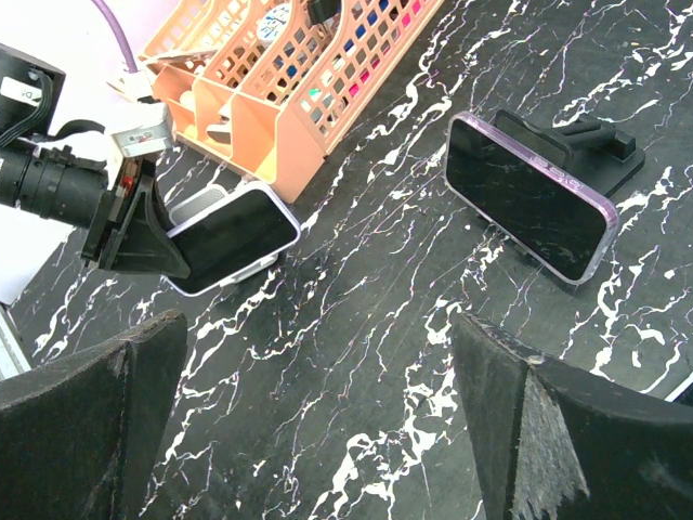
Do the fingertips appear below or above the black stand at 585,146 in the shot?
below

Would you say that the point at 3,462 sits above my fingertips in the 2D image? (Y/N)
N

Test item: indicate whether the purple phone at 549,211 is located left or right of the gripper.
right

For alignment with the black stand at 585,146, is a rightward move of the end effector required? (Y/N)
Y

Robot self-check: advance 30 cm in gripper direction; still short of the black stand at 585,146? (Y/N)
N

